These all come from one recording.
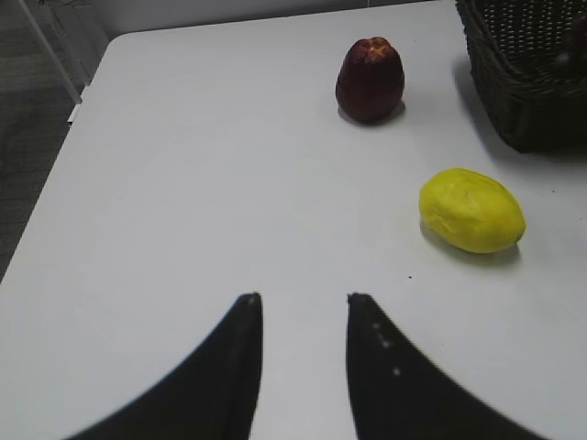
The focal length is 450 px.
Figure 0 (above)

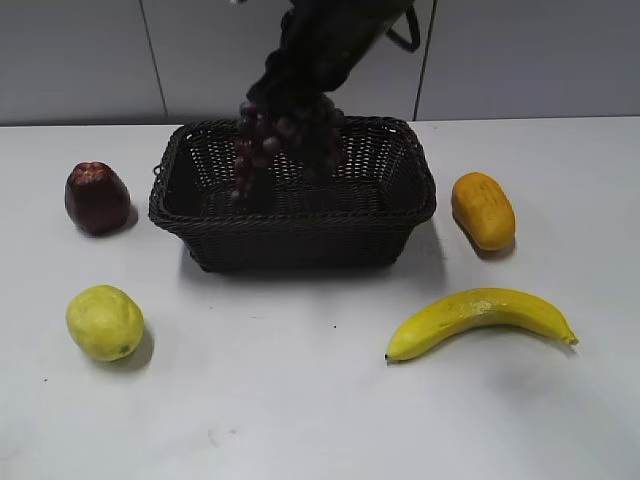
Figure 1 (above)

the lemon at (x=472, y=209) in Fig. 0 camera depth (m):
0.330
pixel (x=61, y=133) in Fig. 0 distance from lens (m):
1.673
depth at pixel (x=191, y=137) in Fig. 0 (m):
0.482
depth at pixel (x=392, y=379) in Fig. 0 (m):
0.080
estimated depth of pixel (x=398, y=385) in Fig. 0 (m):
0.078
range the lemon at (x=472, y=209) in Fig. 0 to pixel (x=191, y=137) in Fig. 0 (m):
0.294
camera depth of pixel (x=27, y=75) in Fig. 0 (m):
1.950
